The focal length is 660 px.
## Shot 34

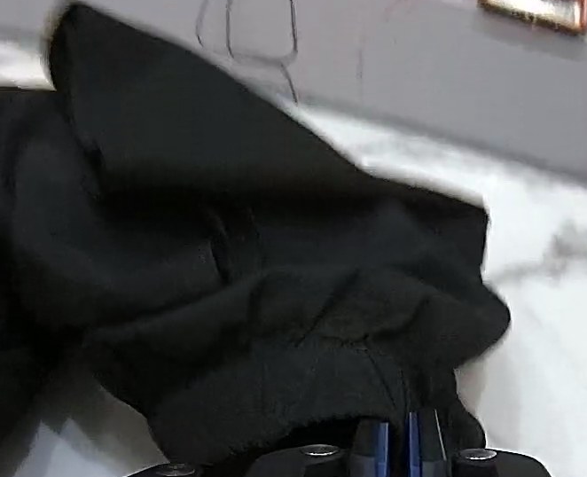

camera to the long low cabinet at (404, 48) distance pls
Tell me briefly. The depth is 134.0 centimetres.
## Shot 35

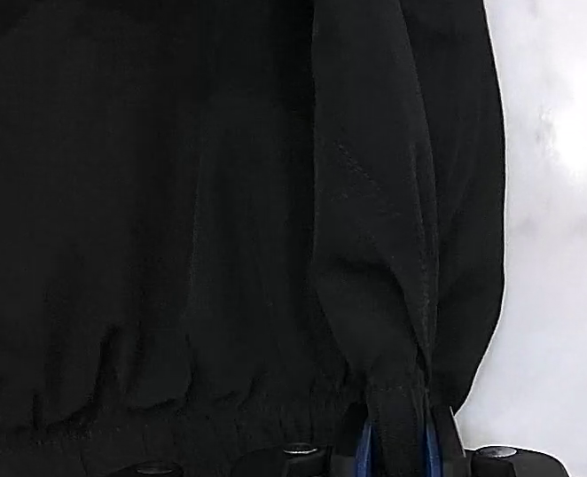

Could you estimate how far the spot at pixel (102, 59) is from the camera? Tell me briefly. Looks like 18.2 centimetres.
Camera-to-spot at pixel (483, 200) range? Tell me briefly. 16.4 centimetres.
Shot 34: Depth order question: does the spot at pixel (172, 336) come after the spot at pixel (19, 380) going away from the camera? no
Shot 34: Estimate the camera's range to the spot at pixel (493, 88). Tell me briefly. The spot at pixel (493, 88) sits about 130.1 centimetres away.
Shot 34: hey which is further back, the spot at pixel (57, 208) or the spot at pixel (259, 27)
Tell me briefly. The spot at pixel (259, 27), by depth.
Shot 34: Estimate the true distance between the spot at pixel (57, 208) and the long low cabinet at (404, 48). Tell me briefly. Estimated: 125.6 centimetres.
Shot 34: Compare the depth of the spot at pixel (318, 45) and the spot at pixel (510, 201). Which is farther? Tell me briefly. The spot at pixel (318, 45), it's more distant.
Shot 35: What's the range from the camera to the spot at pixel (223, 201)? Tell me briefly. The depth is 16.7 centimetres.
